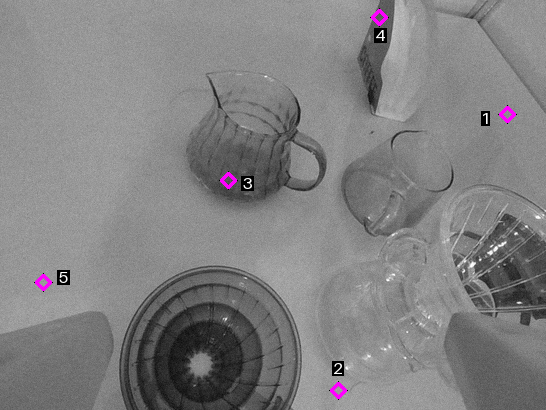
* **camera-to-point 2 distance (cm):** 28.5
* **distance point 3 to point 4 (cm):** 34.4
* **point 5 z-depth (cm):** 25.7
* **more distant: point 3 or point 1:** point 1
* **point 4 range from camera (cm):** 46.8
